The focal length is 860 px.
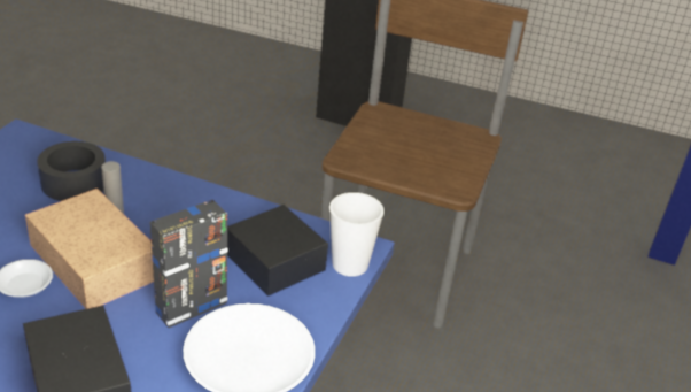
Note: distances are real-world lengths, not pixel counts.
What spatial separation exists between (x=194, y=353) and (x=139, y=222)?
31.9 centimetres

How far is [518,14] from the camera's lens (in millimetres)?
2383

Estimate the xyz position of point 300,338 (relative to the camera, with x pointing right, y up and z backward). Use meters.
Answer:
(-0.060, -0.189, -1.139)

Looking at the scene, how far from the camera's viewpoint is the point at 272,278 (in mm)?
1220

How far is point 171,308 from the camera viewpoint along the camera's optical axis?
1.15m

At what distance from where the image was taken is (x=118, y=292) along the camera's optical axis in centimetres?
120.1

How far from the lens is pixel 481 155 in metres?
2.49

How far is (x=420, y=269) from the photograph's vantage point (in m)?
2.77

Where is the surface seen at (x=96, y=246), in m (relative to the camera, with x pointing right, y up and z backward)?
(-0.349, -0.071, -1.202)

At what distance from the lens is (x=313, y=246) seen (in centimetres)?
125.1

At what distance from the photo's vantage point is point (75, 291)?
119.0 centimetres

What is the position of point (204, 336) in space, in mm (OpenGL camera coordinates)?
(-186, -185, -1132)

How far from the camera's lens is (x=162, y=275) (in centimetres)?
111.9
